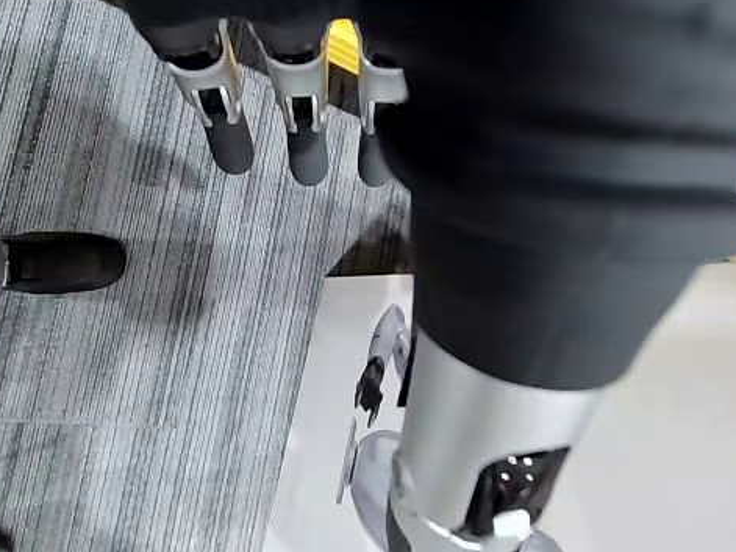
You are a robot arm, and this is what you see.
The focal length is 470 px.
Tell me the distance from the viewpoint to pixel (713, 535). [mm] Somewhere near 224 mm.
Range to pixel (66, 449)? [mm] About 546 mm.
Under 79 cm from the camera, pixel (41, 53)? Yes.
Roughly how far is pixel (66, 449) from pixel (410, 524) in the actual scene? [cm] Roughly 59.0 cm.
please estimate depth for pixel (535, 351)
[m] Its depth is about 0.069 m.
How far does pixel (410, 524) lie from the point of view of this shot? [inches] Around 4.1 in.
